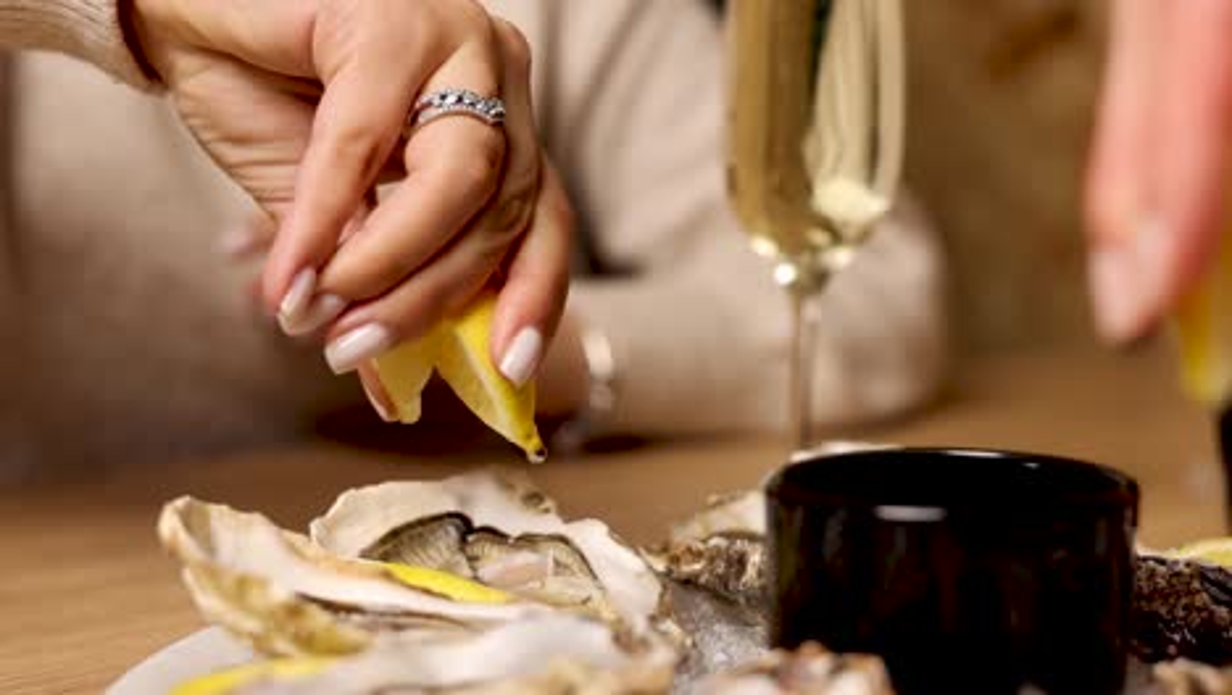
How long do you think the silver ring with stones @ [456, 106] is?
0.020 m.

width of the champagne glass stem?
0.007 m.

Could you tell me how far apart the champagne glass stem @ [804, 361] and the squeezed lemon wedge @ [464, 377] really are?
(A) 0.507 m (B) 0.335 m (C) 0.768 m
(B) 0.335 m

